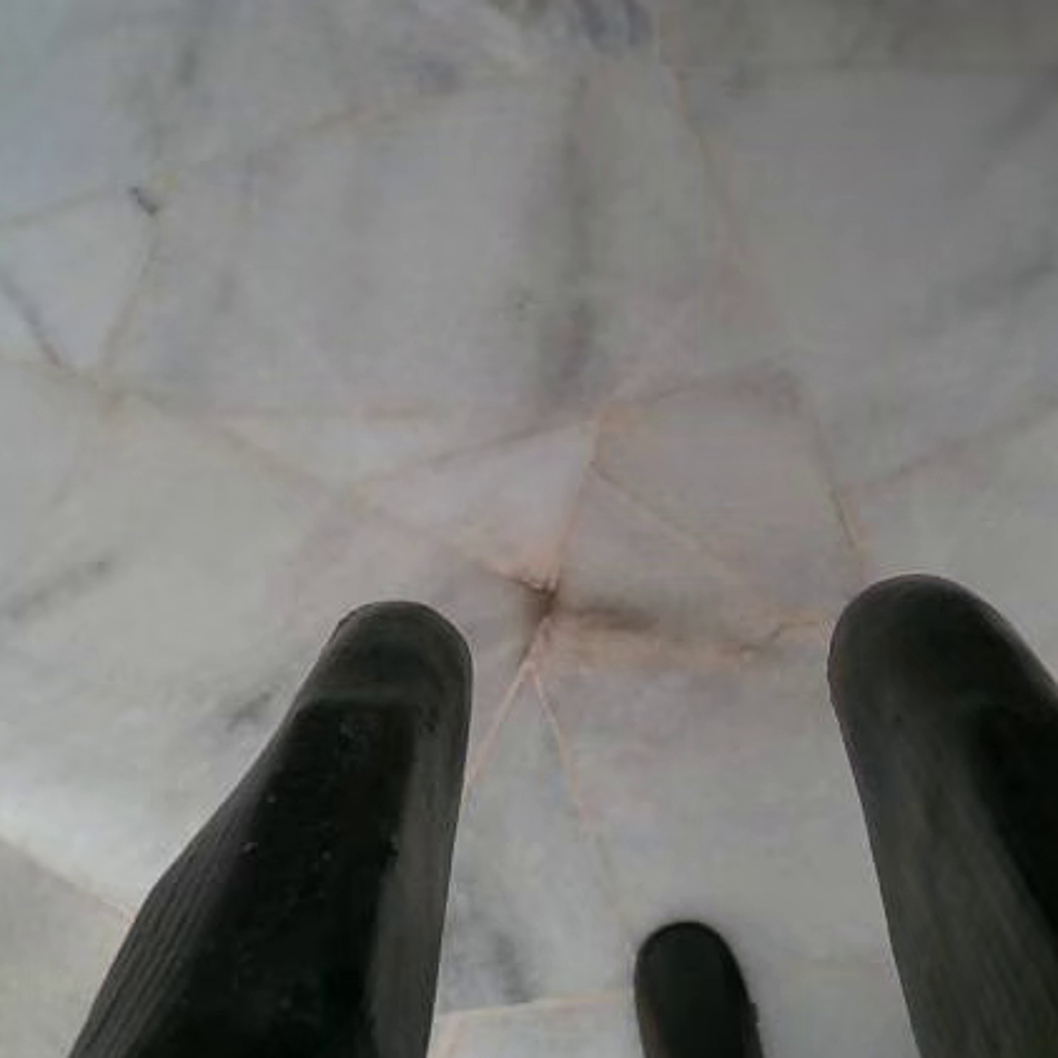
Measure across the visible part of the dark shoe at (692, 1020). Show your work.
Physical span ≈ 6.8 cm
Edges: (643, 1040), (748, 999)
Apparent span = sqrt((748 - 643)^2 + (1040 - 999)^2) = 113 px
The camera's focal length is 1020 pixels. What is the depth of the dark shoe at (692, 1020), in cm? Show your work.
Depth = focal length * physical span / apparent span = 1020 * 6.8 / 113 = 61.4 cm
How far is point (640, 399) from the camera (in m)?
0.739
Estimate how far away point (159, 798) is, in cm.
68.4
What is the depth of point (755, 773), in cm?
66.9
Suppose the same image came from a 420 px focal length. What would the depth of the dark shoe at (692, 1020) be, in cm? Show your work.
Depth = focal length * physical span / apparent span = 420 * 6.8 / 113 = 25.3 cm
